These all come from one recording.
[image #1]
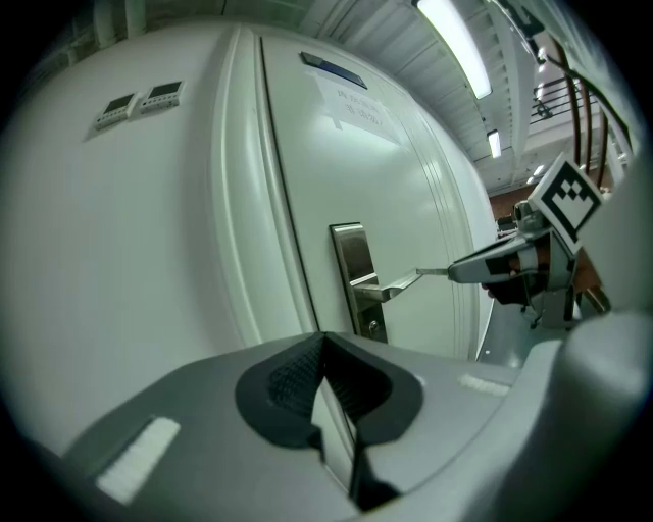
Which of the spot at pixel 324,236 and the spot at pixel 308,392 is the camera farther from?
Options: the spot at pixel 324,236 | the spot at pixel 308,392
the spot at pixel 324,236

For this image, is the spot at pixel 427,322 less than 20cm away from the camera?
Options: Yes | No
No

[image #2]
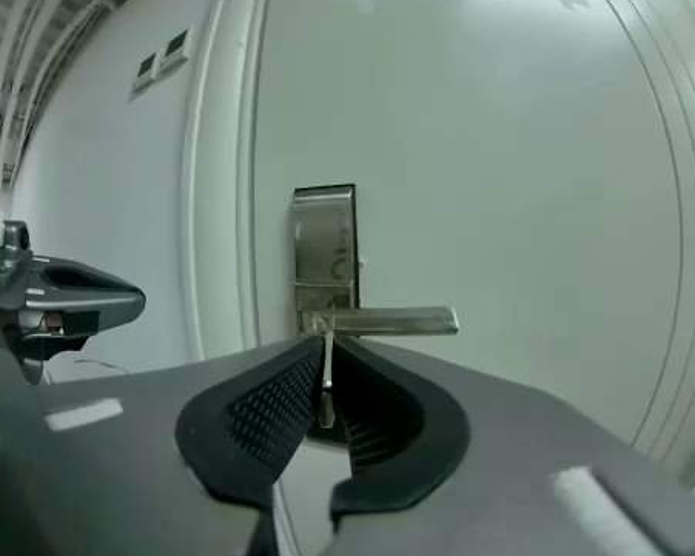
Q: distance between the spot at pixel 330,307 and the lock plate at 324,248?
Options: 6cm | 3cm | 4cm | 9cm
6cm

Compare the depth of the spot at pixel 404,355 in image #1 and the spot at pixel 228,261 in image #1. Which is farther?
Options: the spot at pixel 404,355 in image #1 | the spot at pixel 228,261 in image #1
the spot at pixel 228,261 in image #1

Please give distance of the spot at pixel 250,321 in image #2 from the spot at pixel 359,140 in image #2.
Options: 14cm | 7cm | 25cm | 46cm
25cm

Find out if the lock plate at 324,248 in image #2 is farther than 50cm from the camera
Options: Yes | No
No

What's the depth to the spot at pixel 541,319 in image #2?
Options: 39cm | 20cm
20cm

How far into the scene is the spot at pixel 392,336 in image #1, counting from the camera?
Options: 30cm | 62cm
30cm

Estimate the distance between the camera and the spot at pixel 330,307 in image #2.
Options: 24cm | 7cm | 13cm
24cm

